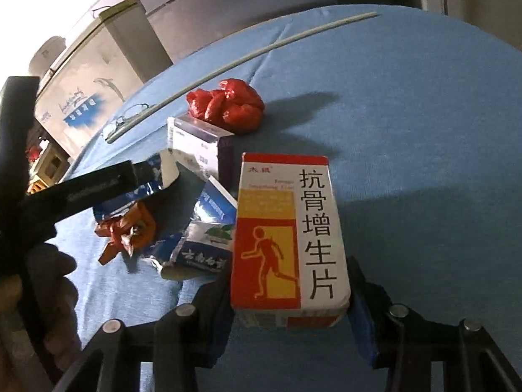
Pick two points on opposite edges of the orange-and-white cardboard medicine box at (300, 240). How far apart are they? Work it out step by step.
True size ≈ 4.5 cm
Endpoints: (234, 239), (342, 242)
Size in the image = √((342 − 234)² + (242 − 239)²) = 108 px
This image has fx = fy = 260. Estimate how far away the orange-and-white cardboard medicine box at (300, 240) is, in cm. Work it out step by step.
Distance = focal length × true size ÷ size in the image = 260 × 4.5 ÷ 108 = 10.8 cm
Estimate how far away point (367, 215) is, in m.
0.160
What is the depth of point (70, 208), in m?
0.103
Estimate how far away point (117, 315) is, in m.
0.171
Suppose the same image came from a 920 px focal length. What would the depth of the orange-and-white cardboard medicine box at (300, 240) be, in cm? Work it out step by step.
Distance = focal length × true size ÷ size in the image = 920 × 4.5 ÷ 108 = 38.3 cm
